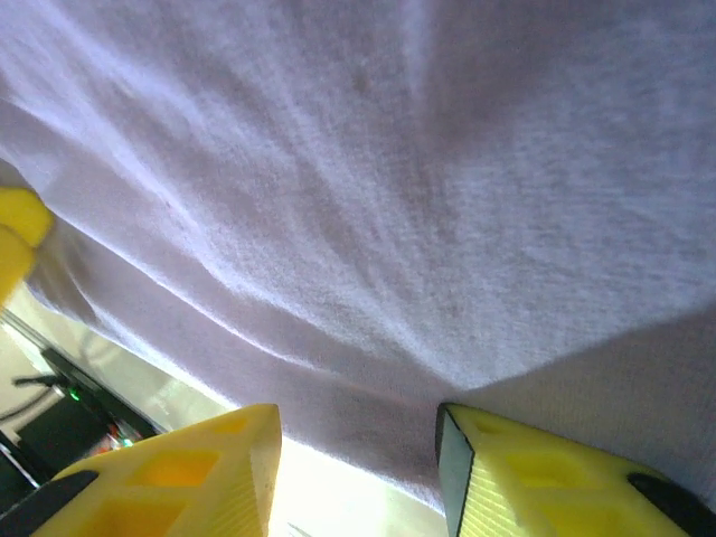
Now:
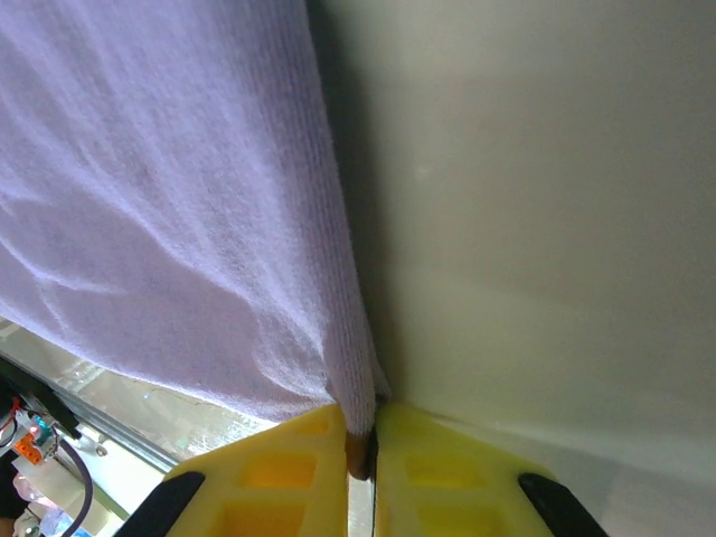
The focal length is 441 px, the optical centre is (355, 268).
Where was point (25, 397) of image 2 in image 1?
[119, 424]
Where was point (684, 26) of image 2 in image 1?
out of view
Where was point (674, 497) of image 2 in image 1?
out of view
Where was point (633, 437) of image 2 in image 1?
out of view
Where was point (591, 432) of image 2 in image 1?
out of view
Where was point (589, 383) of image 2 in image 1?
out of view
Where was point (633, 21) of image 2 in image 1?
out of view
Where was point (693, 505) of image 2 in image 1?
out of view
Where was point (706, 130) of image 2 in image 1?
out of view
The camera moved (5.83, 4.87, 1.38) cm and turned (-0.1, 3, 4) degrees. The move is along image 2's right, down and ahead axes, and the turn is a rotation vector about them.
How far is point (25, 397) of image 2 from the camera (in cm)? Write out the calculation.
Match in image 1: (119, 424)
Lens distortion: small
Corrected for the turn = (119, 424) rotated by (0.1, -3, -4) degrees = (101, 445)
Shift in x = 101 − 25 = 76 px
Pixels from centre = 101 − 355 = -254 px
Depth = (focal length × move right − pixels from centre × move ahead) / shift = (441 × 5.83 − (-254) × 1.38) / 76 = (2571.03 − (-350.52)) / 76 = 2921.55 / 76 = 38.4 cm
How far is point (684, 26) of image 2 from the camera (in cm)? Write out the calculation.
Match in image 1: out of view, so can't triangulate
Depth by eye ≈ 3.5 cm
